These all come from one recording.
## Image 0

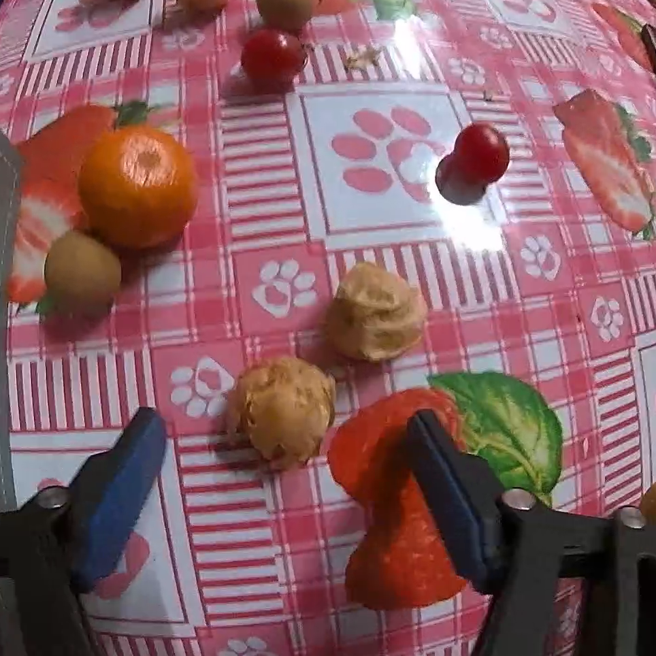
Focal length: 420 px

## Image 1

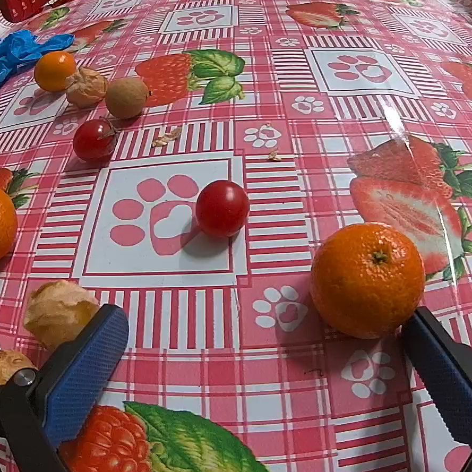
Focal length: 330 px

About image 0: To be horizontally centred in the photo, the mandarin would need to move right.
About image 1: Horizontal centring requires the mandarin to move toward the left.
